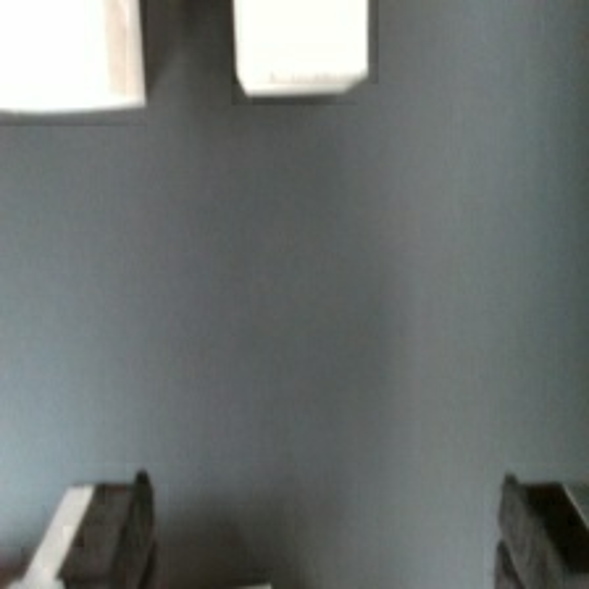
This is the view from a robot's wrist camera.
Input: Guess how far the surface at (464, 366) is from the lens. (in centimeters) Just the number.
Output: 14.2
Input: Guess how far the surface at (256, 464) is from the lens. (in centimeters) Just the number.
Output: 13.9
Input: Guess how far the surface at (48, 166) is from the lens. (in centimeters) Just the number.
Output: 12.3
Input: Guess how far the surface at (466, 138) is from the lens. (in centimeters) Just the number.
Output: 13.2
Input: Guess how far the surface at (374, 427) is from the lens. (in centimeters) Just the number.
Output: 14.1
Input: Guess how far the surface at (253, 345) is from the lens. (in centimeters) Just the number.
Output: 13.4
